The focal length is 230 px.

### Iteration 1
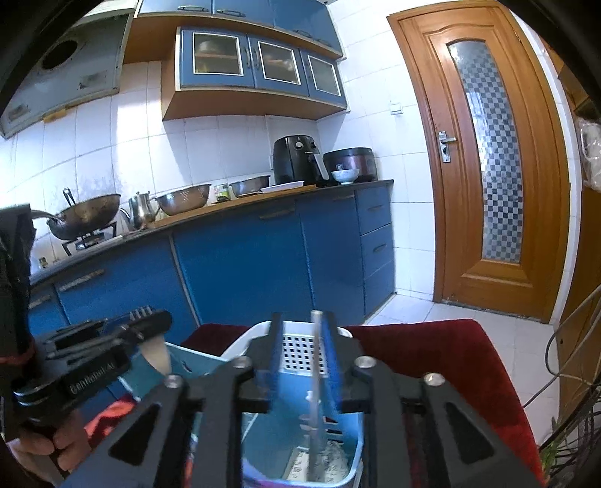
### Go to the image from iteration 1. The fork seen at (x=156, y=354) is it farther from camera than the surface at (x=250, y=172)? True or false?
false

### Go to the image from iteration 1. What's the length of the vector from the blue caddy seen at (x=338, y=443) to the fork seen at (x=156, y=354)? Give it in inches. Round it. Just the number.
7


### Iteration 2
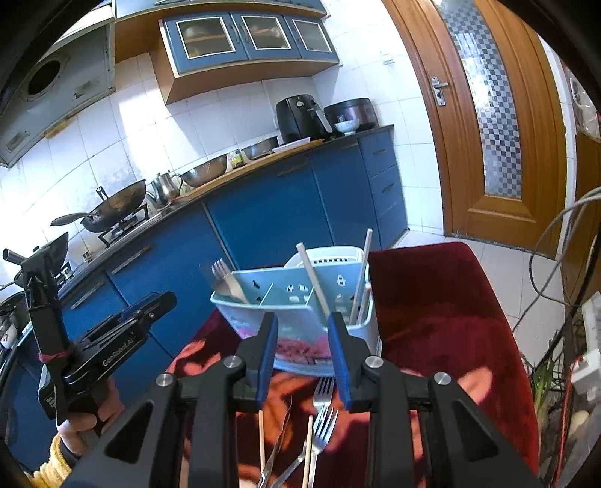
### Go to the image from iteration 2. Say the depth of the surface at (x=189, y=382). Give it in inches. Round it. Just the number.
3


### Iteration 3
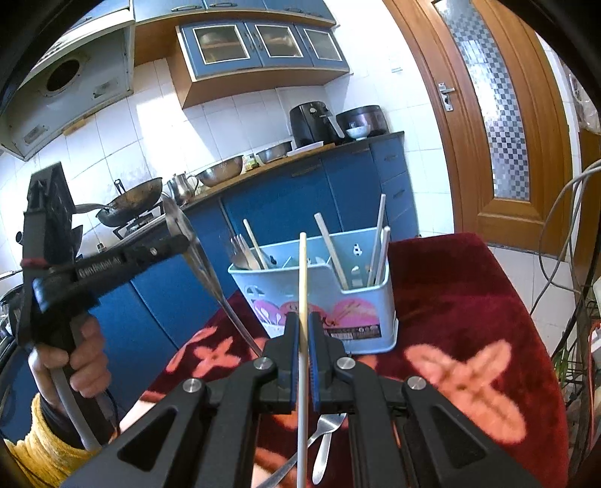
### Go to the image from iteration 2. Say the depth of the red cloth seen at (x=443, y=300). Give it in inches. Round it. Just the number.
13

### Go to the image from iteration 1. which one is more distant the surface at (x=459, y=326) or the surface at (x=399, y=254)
surface at (x=399, y=254)

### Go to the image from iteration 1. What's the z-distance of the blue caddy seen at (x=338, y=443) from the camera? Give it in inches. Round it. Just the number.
6

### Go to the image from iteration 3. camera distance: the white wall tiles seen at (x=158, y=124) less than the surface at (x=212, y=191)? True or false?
false

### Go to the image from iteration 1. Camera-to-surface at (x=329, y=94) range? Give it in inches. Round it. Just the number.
46

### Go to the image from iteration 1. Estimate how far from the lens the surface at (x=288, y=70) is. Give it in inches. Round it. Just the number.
37

